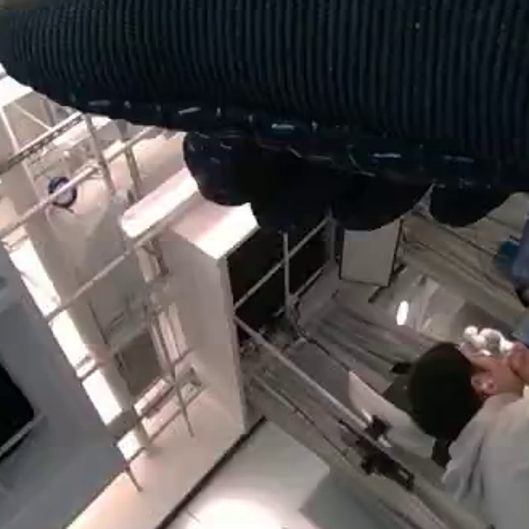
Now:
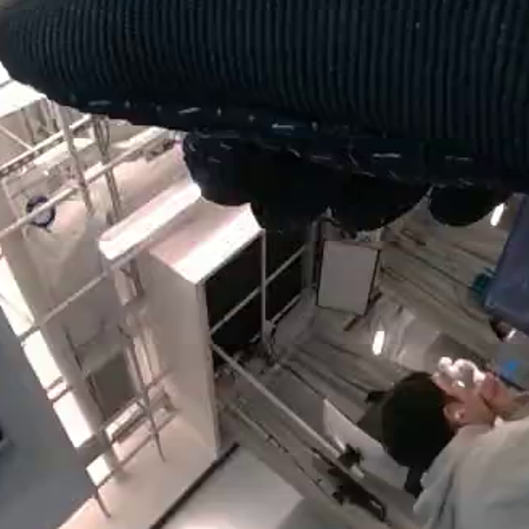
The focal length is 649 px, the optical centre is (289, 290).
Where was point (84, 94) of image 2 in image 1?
on the gripper
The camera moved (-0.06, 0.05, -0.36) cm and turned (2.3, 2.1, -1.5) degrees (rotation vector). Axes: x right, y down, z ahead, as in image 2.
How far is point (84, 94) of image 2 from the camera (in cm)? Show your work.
In image 1: it moves with the camera, so can't triangulate
Depth by eye ≈ 8.3 cm
